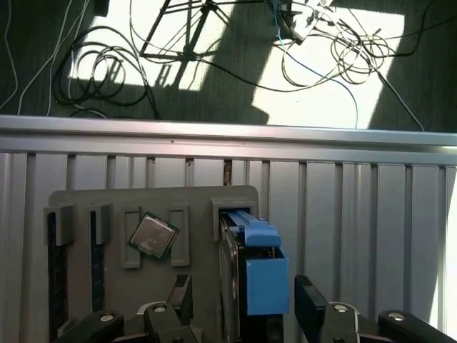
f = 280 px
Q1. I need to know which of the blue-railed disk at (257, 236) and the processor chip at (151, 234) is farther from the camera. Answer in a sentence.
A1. Depth comparison of the blue-railed disk at (257, 236) and the processor chip at (151, 234): the farther is the processor chip.

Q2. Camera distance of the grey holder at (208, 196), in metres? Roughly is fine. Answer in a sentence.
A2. The grey holder at (208, 196) sits 0.29 metres from the camera.

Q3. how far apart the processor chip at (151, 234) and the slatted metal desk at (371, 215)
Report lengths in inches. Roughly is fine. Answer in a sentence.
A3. The distance separating the processor chip at (151, 234) and the slatted metal desk at (371, 215) is roughly 9 inches.

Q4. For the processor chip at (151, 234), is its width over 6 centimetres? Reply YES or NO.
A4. NO

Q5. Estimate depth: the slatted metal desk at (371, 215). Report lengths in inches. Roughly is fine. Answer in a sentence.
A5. Relative to the camera, the slatted metal desk at (371, 215) sits at a depth of 12 inches.

